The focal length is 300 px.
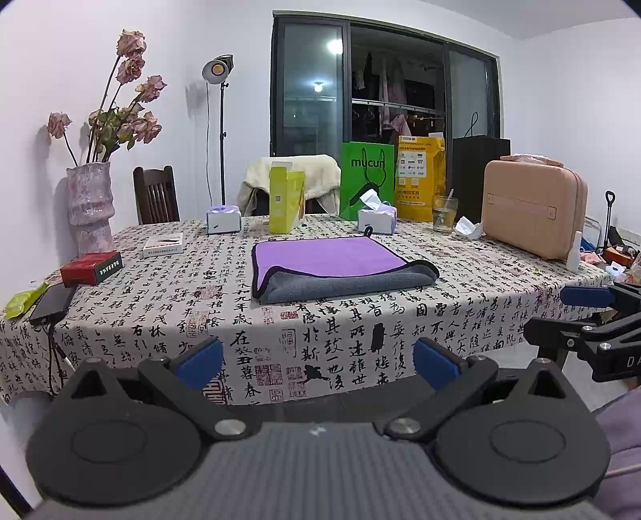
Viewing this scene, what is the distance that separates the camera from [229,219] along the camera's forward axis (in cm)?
81.0

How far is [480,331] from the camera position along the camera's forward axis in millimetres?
436

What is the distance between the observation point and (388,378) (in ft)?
1.327

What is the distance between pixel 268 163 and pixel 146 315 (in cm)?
149.9

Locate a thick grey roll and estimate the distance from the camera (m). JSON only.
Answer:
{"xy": [348, 284], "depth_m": 0.434}

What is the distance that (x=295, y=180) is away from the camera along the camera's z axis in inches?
32.39

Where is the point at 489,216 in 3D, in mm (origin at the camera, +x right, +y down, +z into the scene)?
(497, -146, 761)

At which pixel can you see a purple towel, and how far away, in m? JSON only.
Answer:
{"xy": [326, 258], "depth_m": 0.592}

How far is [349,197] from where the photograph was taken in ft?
3.256

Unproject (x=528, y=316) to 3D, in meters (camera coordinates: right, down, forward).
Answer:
(0.387, 0.092, 0.448)

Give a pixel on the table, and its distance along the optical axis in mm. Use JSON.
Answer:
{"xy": [120, 288], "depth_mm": 436}

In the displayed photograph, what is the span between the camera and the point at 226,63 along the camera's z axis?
1.636 metres

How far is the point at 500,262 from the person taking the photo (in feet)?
1.897

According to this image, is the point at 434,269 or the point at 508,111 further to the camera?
the point at 508,111

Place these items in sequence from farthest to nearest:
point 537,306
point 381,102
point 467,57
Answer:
point 381,102 > point 467,57 > point 537,306

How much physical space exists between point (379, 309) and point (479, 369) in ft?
1.016

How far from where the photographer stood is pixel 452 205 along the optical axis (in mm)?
824

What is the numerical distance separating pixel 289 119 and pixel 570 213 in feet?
7.397

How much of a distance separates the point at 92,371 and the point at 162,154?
1590 mm

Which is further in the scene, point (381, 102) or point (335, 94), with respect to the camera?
point (381, 102)
